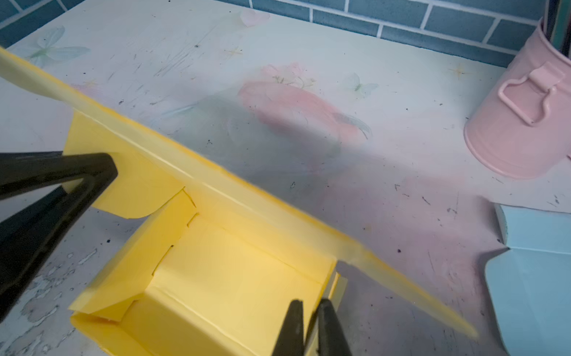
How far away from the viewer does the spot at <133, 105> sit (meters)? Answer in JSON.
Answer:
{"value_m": 0.339}
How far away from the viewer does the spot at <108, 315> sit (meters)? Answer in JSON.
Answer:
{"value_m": 0.199}
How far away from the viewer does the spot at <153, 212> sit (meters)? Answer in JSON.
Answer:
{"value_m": 0.199}
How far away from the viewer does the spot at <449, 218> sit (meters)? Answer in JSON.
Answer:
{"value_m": 0.229}
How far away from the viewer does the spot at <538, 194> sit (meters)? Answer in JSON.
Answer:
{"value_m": 0.233}
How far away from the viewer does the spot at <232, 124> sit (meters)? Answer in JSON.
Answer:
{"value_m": 0.310}
